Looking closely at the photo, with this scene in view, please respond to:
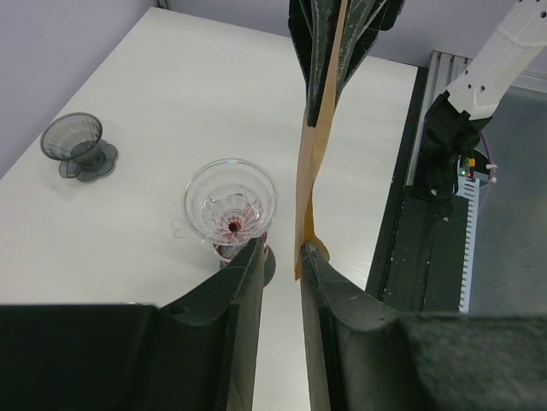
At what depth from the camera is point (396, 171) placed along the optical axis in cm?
63.5

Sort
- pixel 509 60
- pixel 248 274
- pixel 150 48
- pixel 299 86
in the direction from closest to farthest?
pixel 248 274, pixel 509 60, pixel 299 86, pixel 150 48

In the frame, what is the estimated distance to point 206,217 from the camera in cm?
39.3

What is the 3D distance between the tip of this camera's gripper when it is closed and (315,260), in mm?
37

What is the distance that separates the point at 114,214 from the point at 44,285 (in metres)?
0.156

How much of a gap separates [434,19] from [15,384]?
88.9 cm

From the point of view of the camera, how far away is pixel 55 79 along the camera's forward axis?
0.690 m

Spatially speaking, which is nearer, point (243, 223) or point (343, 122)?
point (243, 223)

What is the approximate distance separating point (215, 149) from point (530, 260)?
1.926 ft

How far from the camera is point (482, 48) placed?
45.5 centimetres

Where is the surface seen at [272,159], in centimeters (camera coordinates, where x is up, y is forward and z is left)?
(8.9, 64.7, 1.1)

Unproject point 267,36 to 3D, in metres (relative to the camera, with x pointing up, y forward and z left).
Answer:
(0.418, 0.820, 0.024)

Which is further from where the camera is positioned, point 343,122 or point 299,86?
point 299,86

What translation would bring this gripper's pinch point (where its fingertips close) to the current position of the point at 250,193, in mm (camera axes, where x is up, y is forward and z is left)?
(34, 255, 33)

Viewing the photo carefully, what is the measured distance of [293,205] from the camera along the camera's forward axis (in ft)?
1.970

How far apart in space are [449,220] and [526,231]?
132 millimetres

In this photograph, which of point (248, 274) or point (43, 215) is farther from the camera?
point (43, 215)

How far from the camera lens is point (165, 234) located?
0.577 metres

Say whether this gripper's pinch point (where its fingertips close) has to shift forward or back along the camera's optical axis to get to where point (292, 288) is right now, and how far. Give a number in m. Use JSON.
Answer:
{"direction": "forward", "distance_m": 0.381}

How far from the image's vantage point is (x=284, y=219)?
588mm

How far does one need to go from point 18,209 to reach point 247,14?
688 millimetres

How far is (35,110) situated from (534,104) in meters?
1.042

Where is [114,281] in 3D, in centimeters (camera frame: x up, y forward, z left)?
(-12.2, 54.0, 26.6)

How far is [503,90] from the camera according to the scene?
1.520 ft

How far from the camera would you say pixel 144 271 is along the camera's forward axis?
547mm

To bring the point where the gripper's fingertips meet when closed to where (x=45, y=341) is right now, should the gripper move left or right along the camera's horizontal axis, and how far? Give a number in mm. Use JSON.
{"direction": "left", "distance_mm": 24}

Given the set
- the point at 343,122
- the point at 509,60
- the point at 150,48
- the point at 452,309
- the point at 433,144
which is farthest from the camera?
the point at 150,48
